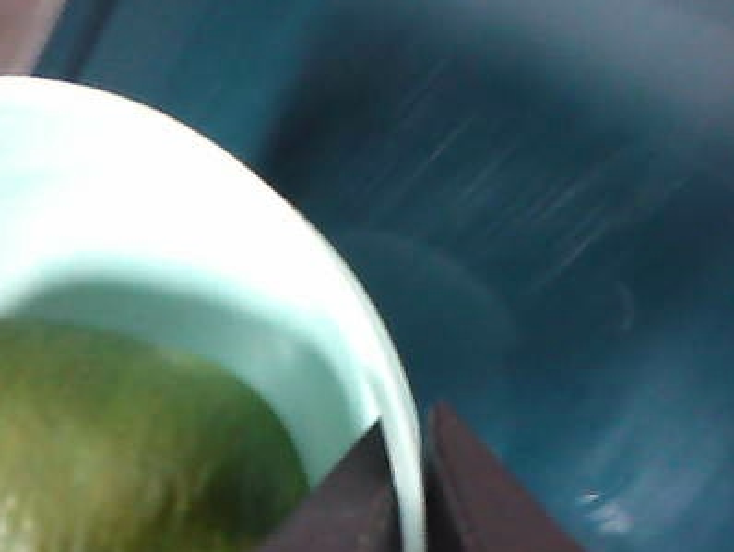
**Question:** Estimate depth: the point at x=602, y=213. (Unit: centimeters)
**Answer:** 20.7 cm.

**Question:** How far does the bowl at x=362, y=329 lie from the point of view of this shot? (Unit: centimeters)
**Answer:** 9.6 cm, roughly.

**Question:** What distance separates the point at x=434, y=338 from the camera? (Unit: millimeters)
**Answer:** I'd say 216 mm.

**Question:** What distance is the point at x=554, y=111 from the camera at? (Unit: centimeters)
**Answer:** Close to 21.0 cm.

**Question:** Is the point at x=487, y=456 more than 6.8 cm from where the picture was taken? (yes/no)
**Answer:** yes

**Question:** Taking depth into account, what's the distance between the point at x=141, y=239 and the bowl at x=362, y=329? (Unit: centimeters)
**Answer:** Around 5.2 cm.

